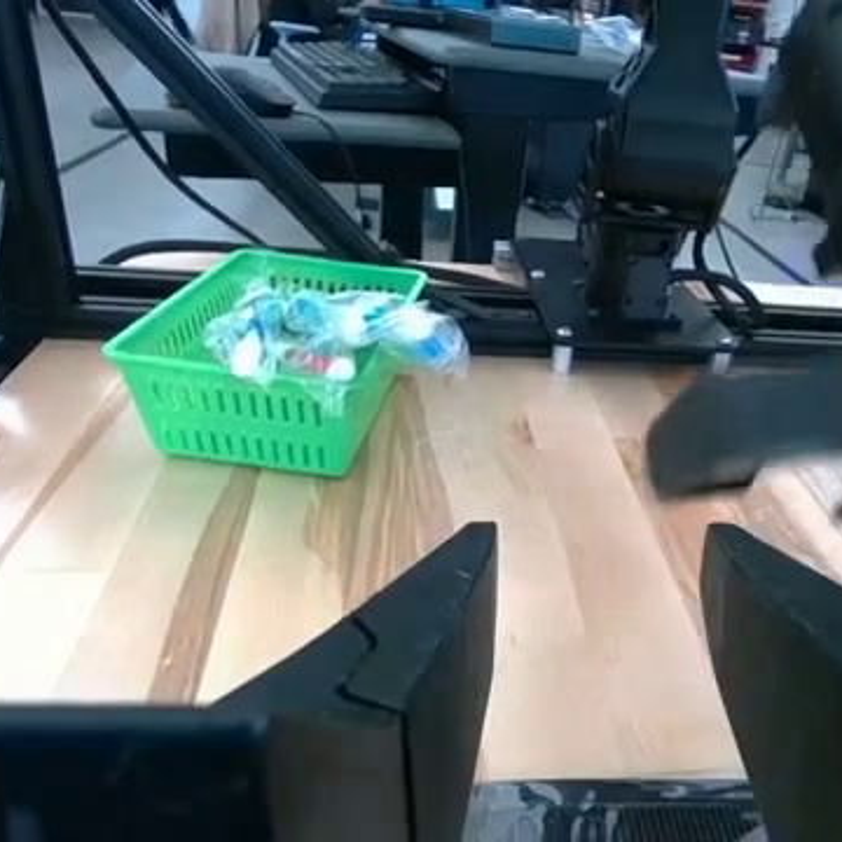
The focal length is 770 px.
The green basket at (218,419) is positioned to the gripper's left.
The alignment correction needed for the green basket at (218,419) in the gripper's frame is 14.6 centimeters left and 5.8 centimeters down.
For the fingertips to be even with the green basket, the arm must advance 21.4 centimeters.
